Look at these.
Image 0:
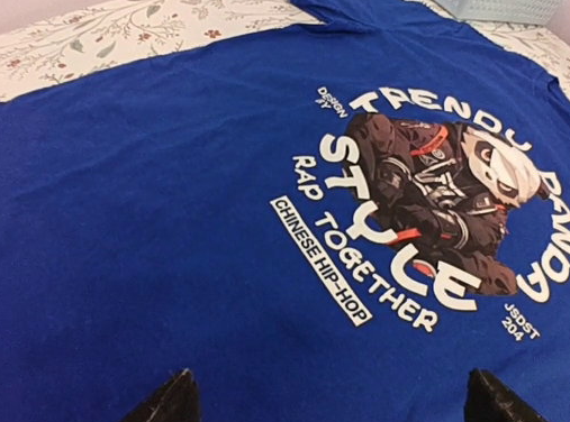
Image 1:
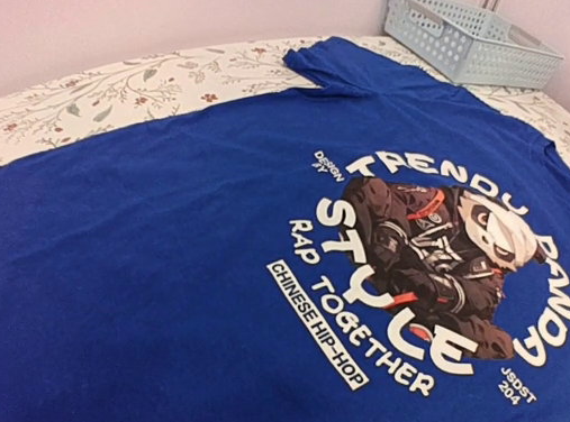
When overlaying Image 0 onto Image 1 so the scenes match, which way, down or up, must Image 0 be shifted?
down
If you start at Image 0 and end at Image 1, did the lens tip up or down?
up
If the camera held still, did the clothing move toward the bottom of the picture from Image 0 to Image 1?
yes
